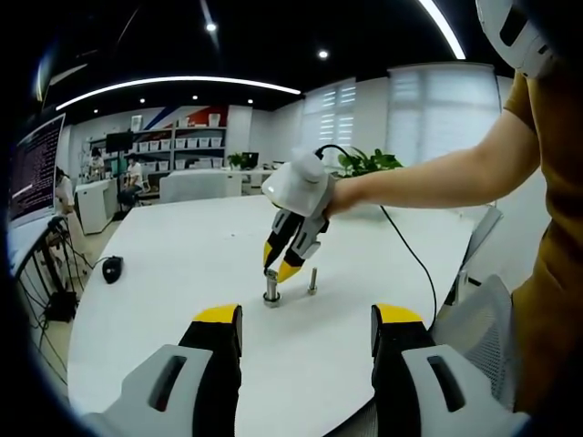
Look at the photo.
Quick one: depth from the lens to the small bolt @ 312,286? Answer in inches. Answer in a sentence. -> The small bolt @ 312,286 sits 14.7 inches from the camera.
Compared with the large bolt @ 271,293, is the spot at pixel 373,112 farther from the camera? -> yes
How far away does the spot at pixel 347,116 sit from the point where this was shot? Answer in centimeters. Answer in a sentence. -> Looking through the camera, the spot at pixel 347,116 is about 289.0 centimeters away.
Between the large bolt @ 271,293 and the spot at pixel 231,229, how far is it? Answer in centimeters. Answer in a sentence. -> The segment joining the spot at pixel 231,229 and the large bolt @ 271,293 has a length of 40.6 centimeters.
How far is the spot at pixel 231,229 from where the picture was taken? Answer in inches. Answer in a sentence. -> The z-distance from the camera to the spot at pixel 231,229 is 26.4 inches.
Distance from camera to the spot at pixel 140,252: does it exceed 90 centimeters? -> no
